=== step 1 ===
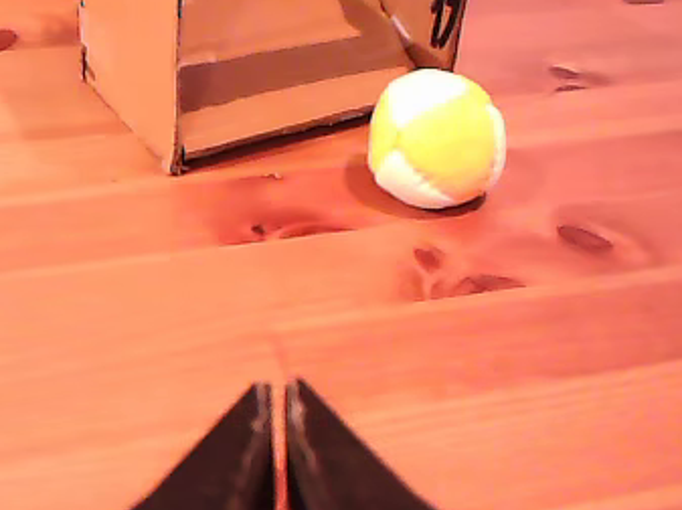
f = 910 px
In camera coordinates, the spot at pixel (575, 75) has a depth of 0.508 metres.
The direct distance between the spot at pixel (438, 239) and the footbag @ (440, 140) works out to 0.041 metres.
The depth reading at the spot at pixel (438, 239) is 0.382 metres.
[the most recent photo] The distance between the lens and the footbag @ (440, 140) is 0.370 metres.
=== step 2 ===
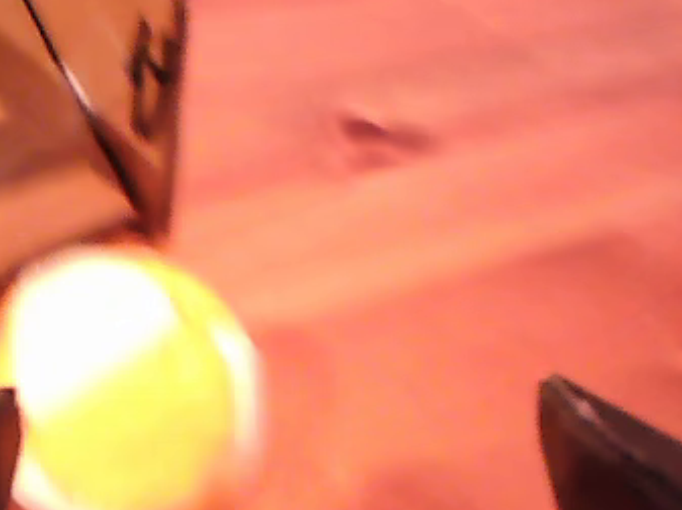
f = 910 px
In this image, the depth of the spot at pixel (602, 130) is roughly 0.351 metres.
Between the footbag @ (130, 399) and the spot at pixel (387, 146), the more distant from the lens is the spot at pixel (387, 146).
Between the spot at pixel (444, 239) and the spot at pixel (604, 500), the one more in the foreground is the spot at pixel (604, 500).
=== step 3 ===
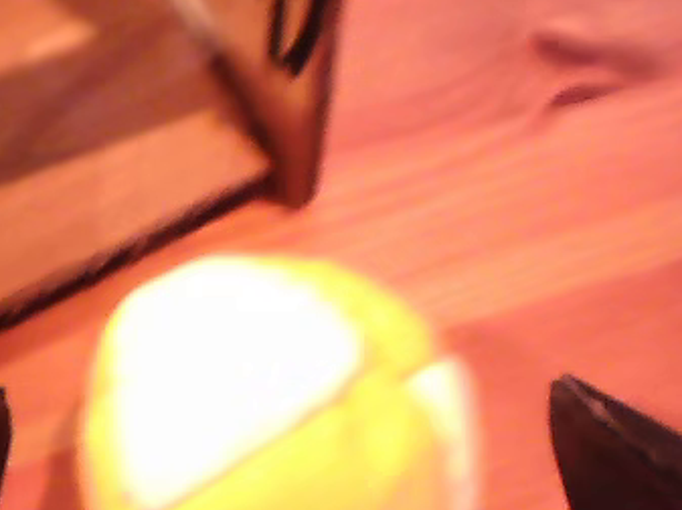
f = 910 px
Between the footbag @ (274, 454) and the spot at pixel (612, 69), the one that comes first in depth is the footbag @ (274, 454).
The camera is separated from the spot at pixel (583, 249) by 0.195 metres.
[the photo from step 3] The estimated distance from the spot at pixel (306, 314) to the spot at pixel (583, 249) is 0.093 metres.
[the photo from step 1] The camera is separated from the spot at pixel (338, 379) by 0.315 metres.
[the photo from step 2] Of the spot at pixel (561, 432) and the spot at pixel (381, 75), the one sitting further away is the spot at pixel (381, 75).
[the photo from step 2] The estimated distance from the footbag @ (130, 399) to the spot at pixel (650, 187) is 0.220 metres.
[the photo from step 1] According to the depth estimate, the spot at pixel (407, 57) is 0.472 metres from the camera.
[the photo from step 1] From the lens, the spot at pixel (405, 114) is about 0.371 metres away.
